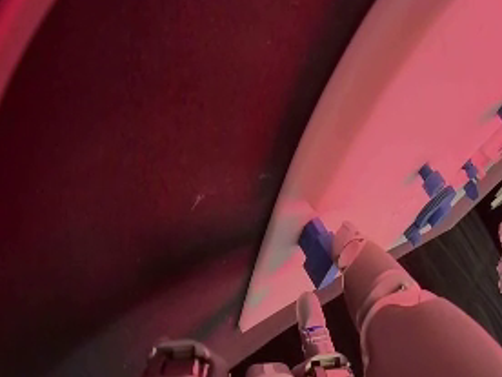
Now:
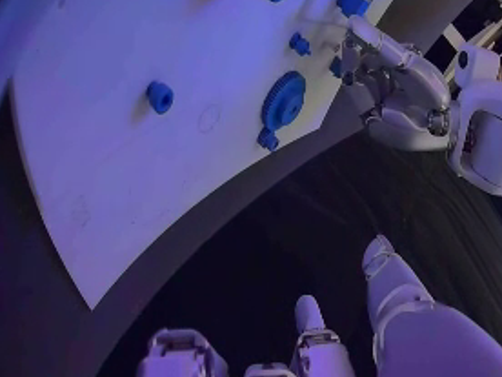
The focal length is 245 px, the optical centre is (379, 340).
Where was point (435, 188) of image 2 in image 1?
[482, 294]
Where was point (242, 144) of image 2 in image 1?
[393, 235]
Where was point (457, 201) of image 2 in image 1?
[500, 308]
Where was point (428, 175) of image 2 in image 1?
[476, 280]
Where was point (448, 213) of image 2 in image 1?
[492, 320]
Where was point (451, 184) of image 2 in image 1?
[496, 292]
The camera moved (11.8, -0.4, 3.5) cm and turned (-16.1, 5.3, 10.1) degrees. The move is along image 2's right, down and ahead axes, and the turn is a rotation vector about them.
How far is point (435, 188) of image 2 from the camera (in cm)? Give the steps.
In image 1: (482, 294)
Lens distortion: too large to triangulate
Depth by eye ≈ 168.1 cm
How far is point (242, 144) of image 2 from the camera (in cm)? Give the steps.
In image 1: (393, 235)
Lens distortion: too large to triangulate
Depth by eye ≈ 21.3 cm
